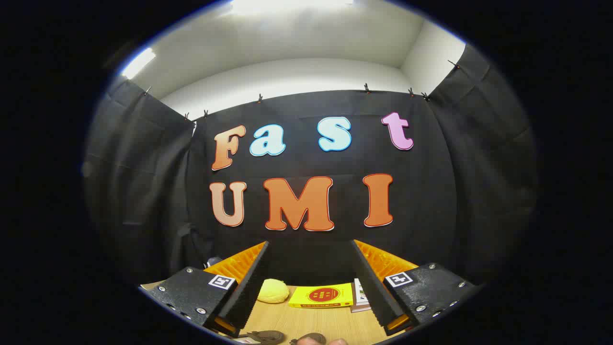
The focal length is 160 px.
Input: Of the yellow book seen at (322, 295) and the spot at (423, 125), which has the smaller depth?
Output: The yellow book seen at (322, 295), by the look of it.
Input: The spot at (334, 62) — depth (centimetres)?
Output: Roughly 110.5 cm from the viewpoint.
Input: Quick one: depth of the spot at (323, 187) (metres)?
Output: I'd say 0.783 m.
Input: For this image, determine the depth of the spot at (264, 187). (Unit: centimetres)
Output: That's 83.9 cm.
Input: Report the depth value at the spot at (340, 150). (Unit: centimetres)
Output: Close to 81.8 cm.
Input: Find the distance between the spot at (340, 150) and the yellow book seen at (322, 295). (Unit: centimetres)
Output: Around 82.1 cm.
